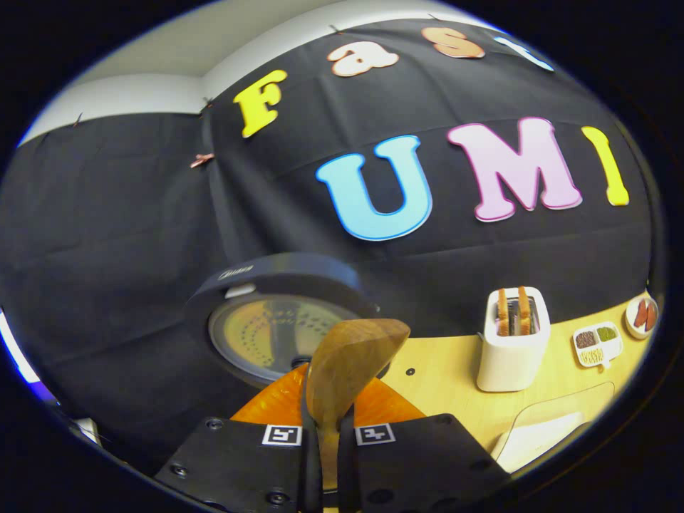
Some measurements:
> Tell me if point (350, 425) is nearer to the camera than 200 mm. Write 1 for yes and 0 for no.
1
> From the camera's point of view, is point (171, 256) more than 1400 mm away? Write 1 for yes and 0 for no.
0
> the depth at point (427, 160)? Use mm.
Maybe 527 mm.
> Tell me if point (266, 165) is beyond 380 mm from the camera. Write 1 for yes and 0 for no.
1
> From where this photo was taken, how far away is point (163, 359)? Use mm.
I'd say 661 mm.
